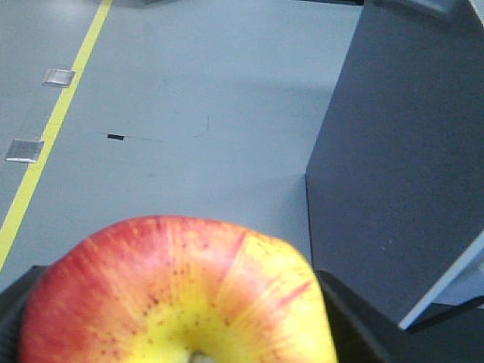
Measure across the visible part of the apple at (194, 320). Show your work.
True size: about 6.2 cm
Opposite edges: (23, 320), (326, 320)
Size in the image = 326 - 23 = 303 px
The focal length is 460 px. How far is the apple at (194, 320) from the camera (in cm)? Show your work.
Distance = focal length * true size / size in the image = 460 * 6.2 / 303 = 9.4 cm
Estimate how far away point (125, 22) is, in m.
2.32
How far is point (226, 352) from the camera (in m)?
0.09
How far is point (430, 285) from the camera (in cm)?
74.2
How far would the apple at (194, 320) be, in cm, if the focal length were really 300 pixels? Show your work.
Distance = focal length * true size / size in the image = 300 * 6.2 / 303 = 6.1 cm
